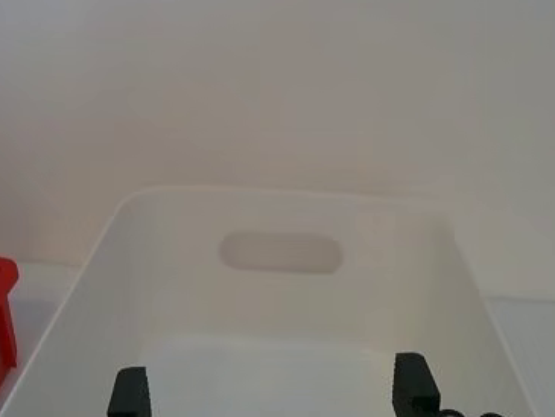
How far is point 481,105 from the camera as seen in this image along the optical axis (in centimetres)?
39.5

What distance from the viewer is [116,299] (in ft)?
1.110

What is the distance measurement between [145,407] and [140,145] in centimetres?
29.7

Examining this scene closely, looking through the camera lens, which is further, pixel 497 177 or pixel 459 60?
pixel 497 177

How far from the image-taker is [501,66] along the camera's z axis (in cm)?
38.0

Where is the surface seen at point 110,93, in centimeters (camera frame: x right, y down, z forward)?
(-11.6, -8.0, 41.0)

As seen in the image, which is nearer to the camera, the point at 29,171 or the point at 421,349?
the point at 421,349

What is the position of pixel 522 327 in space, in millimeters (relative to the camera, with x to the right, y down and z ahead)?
(179, 87, 444)

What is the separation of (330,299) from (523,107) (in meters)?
0.178

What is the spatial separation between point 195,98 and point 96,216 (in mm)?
132

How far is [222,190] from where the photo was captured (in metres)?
0.369

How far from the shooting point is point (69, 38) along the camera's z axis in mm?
392

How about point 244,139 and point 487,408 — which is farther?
point 244,139

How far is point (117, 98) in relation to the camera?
412mm

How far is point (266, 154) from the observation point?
426 mm

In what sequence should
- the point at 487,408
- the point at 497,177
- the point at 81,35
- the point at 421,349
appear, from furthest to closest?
the point at 497,177 → the point at 81,35 → the point at 421,349 → the point at 487,408

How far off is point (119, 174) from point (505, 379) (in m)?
0.304

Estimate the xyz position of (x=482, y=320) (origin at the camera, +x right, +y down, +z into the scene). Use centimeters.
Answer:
(9.2, 5.0, 27.3)

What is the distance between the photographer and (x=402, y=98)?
0.397 m

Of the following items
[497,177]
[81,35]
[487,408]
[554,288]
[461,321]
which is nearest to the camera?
[487,408]

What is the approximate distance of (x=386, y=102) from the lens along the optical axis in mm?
400

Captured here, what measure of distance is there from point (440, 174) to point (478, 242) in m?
0.067

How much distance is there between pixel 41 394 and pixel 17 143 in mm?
249
